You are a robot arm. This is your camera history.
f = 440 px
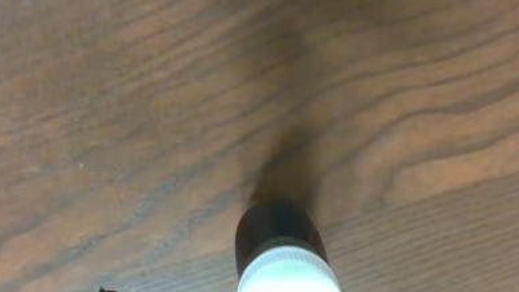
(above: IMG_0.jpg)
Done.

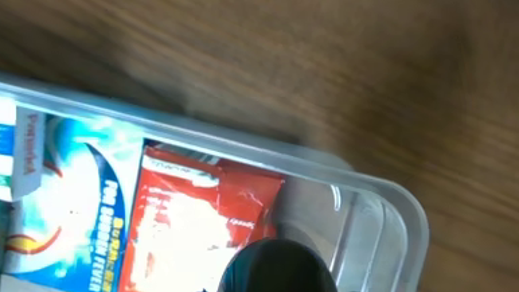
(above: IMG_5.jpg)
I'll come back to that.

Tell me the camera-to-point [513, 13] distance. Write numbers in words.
Twenty-two centimetres
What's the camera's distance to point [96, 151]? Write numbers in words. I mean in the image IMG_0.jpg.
Twenty-three centimetres
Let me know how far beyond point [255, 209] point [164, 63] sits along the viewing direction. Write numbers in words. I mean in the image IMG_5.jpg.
Four centimetres
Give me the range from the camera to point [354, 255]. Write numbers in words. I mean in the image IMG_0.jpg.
Twenty-two centimetres
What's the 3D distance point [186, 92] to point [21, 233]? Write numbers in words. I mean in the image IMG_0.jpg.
Eleven centimetres
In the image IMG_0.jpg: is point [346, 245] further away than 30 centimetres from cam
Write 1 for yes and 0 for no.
0
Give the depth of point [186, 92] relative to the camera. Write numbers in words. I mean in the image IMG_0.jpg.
Twenty-three centimetres
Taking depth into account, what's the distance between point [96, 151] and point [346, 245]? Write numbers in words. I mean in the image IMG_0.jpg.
Fourteen centimetres
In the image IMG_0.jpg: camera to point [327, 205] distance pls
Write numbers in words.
Twenty-two centimetres
